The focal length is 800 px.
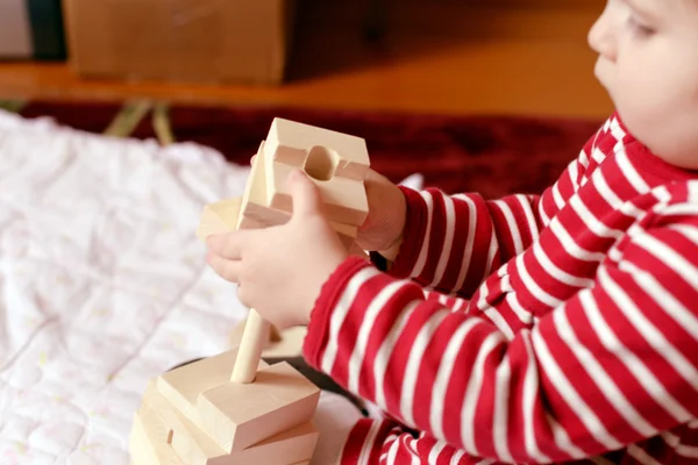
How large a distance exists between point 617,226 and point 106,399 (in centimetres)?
48

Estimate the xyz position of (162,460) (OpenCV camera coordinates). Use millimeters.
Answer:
(-133, 163, 567)

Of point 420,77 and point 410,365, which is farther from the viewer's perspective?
point 420,77

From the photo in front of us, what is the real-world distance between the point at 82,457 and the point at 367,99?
3.42ft

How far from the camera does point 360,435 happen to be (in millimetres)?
609

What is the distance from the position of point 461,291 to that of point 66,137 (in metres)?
0.69

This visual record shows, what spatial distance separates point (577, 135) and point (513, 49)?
0.52 metres

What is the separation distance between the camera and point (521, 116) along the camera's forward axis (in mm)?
1483

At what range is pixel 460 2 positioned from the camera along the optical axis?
2.01 metres

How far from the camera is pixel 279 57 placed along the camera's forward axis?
1.55 meters

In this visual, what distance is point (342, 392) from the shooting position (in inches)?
28.0

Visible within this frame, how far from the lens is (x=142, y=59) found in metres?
1.53

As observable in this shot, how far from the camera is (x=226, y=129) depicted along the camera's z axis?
1.31 m

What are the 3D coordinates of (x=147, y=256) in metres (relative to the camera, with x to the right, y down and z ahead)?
(-0.23, 0.03, 0.92)

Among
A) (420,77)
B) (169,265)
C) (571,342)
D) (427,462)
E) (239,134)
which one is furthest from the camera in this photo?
(420,77)

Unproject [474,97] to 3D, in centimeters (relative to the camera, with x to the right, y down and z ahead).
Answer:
(26, -28, 163)

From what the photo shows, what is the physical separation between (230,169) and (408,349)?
0.70 m

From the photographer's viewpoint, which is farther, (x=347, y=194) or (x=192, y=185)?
(x=192, y=185)

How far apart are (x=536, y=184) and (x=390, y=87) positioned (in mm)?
506

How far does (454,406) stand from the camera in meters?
0.44

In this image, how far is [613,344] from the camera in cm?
41

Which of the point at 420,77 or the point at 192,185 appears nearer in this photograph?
the point at 192,185

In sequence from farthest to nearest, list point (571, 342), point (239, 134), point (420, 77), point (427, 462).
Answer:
point (420, 77)
point (239, 134)
point (427, 462)
point (571, 342)
